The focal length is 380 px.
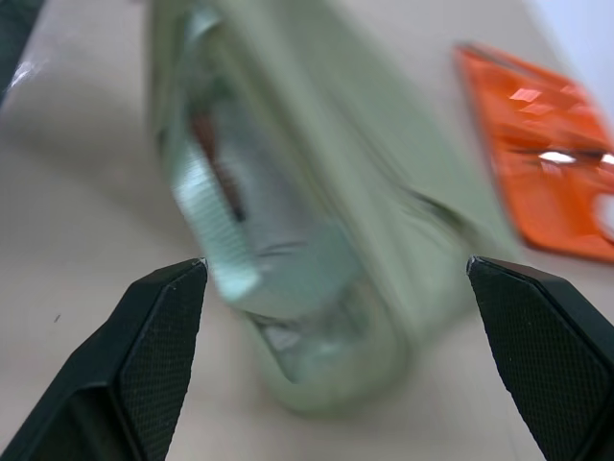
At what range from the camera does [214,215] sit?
22.2cm

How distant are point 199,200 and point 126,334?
169mm

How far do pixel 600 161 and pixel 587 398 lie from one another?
0.593 m

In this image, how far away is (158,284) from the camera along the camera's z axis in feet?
0.249

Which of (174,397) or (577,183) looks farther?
(577,183)

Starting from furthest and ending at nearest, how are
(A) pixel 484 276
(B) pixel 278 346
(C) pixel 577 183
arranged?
(C) pixel 577 183, (B) pixel 278 346, (A) pixel 484 276

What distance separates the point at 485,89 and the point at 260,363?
0.488 meters

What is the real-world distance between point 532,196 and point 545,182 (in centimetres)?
4.1

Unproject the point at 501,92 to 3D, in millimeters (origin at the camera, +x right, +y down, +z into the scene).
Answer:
(281, -195, 536)

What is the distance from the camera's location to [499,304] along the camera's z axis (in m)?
0.087

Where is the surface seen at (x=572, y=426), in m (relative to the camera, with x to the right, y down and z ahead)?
(0.046, 0.033, 0.064)

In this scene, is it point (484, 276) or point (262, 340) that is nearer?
point (484, 276)

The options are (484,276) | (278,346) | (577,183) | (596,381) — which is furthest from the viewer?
(577,183)

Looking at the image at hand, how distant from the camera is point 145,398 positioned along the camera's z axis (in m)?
0.064

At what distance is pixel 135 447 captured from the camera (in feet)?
0.202

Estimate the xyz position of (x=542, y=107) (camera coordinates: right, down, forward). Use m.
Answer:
(0.346, -0.178, 0.545)

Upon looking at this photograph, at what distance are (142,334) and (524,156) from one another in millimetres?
522

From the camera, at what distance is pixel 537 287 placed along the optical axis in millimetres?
75

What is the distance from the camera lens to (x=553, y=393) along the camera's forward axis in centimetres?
6.8

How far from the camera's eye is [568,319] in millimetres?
66

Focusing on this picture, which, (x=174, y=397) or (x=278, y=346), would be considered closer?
(x=174, y=397)

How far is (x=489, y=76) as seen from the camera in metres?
0.543
